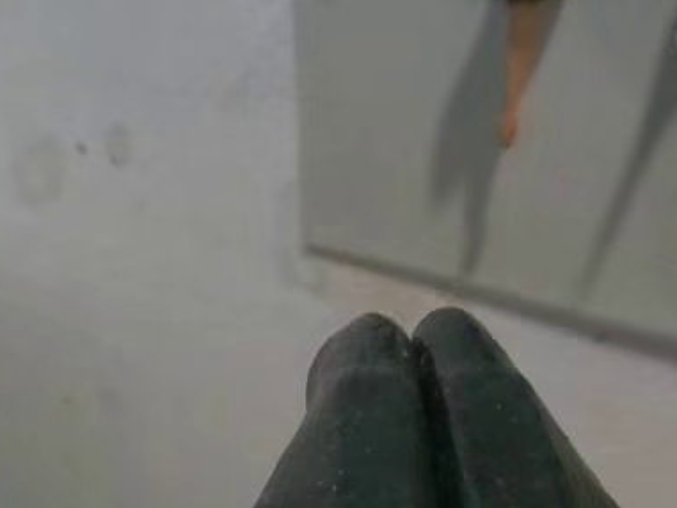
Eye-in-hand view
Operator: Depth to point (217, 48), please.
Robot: 35.8 centimeters
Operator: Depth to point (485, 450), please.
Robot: 6.6 centimeters
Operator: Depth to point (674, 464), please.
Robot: 25.9 centimeters
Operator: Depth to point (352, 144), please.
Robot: 31.6 centimeters
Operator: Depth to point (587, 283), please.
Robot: 26.0 centimeters
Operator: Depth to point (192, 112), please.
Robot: 38.4 centimeters
